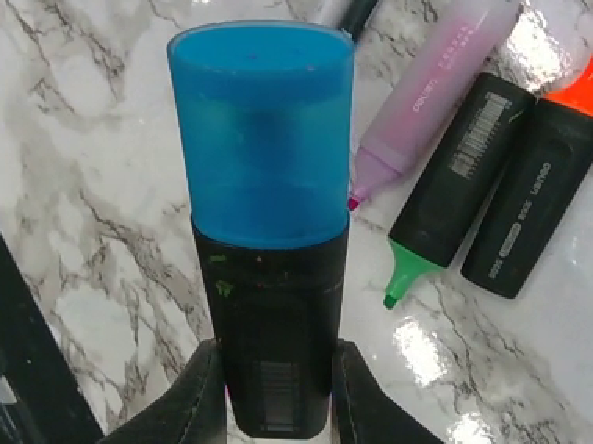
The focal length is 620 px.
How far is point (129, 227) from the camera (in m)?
0.309
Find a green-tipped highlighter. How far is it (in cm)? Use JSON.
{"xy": [456, 182], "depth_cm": 23.6}
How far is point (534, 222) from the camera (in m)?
0.228
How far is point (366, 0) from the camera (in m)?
0.245
